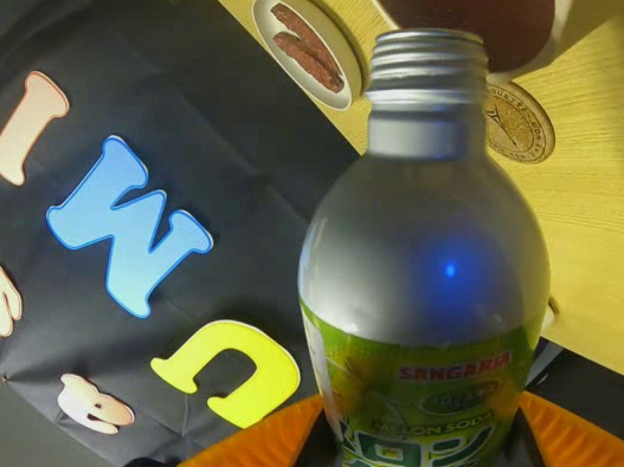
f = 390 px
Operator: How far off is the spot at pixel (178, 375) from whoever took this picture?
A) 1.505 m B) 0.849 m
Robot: B)
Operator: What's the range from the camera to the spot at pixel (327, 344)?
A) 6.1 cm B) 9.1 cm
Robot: B)
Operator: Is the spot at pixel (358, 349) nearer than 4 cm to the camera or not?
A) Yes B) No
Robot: B)
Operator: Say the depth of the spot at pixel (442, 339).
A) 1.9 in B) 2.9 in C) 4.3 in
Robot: B)
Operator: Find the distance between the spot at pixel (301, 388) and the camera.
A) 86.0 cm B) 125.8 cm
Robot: A)
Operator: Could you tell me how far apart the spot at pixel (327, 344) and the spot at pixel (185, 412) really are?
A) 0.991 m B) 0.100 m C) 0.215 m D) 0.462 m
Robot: A)
